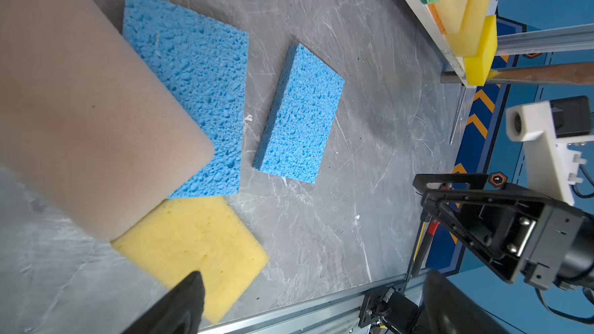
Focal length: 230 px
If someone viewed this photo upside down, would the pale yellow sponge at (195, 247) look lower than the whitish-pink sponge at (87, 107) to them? no
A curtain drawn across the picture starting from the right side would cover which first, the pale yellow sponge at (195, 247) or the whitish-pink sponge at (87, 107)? the pale yellow sponge
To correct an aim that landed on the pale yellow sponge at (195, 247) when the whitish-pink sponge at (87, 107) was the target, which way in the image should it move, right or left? left
